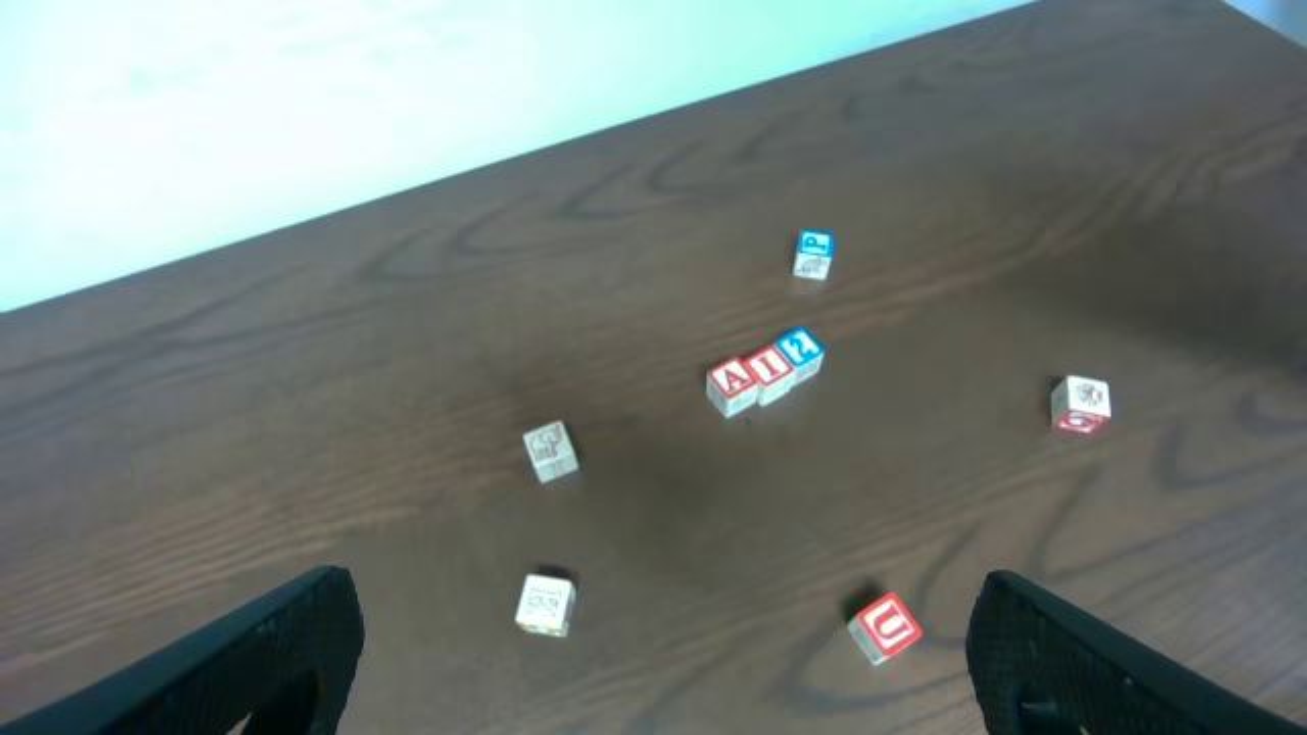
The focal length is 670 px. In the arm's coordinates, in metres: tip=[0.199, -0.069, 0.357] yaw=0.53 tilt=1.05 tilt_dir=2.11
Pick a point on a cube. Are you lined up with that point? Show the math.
Cube: pixel (546, 591)
Spot straight below the gripper: below the picture
Error right in the picture ≈ -0.078 m
Error up in the picture ≈ 0.092 m
Picture right, in the arm's axes = (cos(yaw), sin(yaw)) = (cos(0.53), sin(0.53)) = (0.863, 0.506)
Picture up, in the arm's axes = (-sin(yaw), cos(yaw)) = (-0.506, 0.863)
Move = error right × picture right + error up × picture up = -0.078 × (0.863, 0.506) + 0.092 × (-0.506, 0.863) = (-0.114, 0.040) m
Goal = tip + move = (0.199, -0.069) + (-0.114, 0.040) = (0.085, -0.029) m
Length of the move = √((-0.114)² + 0.040²) = 0.121 m
Lined up (within 0.02 m)? 0.121 ≥ 0.02, so no
